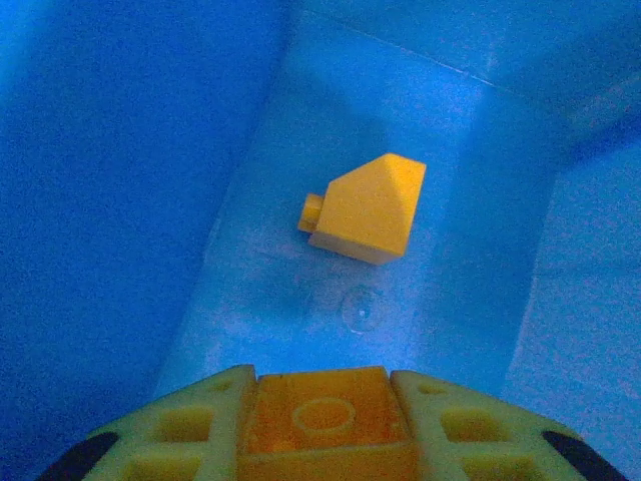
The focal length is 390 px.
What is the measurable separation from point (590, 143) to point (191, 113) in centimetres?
15.1

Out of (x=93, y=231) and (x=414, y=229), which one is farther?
(x=414, y=229)

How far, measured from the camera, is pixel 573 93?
6.24 inches

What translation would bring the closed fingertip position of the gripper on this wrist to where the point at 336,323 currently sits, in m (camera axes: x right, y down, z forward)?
(0.004, -0.005, 0.055)

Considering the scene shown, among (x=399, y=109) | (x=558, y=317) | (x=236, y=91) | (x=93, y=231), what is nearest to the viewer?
(x=93, y=231)

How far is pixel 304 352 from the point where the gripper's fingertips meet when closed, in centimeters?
5.3

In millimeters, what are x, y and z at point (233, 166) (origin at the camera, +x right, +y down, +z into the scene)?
(-32, -28, 143)

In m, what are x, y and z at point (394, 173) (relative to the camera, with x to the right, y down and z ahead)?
(0.023, -0.023, 0.126)

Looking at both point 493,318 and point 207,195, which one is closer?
point 207,195

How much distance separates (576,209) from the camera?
0.485 ft

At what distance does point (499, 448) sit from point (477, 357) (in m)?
0.101

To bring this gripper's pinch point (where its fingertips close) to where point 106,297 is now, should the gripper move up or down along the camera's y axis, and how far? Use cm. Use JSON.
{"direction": "up", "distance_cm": 2.4}

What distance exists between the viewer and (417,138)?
16.2cm

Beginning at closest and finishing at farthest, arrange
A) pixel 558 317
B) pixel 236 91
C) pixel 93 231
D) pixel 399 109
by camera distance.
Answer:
pixel 93 231
pixel 236 91
pixel 558 317
pixel 399 109

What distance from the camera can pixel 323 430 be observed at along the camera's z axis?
0.074 meters

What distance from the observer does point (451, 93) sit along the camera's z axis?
0.166 m

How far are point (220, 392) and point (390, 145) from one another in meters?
0.118

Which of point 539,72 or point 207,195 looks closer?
point 207,195

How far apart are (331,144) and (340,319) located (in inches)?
2.71

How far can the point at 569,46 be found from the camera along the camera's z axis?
0.464 feet

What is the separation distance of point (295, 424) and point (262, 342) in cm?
7.1

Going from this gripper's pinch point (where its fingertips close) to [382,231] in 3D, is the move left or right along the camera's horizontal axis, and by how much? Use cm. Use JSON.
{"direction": "right", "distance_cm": 1.8}

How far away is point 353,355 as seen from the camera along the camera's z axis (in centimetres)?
14.7

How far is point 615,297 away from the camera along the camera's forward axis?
118 mm

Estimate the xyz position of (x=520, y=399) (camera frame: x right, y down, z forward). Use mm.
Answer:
(72, 56, 141)

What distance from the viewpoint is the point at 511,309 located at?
0.156 metres

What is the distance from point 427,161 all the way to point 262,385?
11.6 centimetres
